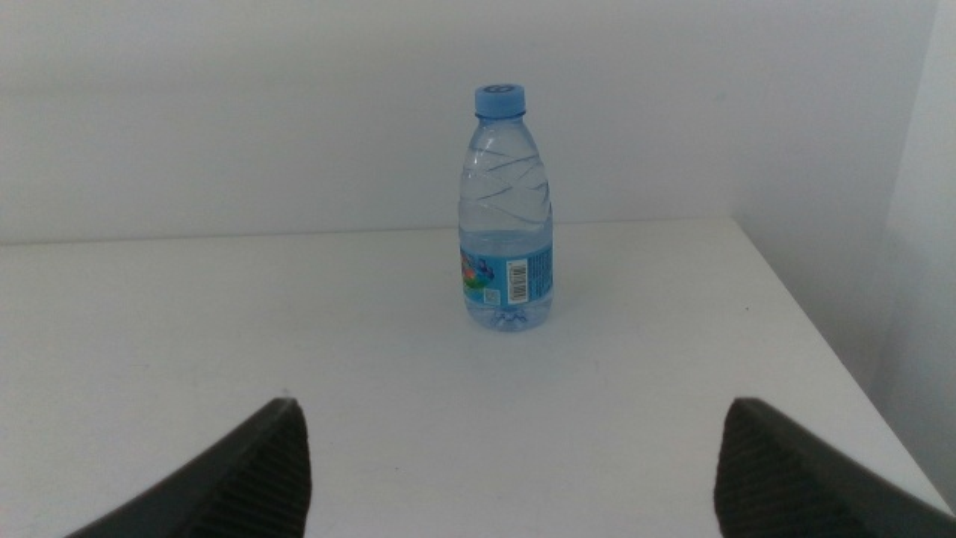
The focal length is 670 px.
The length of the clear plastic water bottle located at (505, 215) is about 16.5 cm.
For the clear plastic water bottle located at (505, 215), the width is 6.1 cm.
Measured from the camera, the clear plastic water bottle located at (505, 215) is 43.7 cm away.
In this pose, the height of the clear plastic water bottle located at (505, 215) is 16.4 cm.
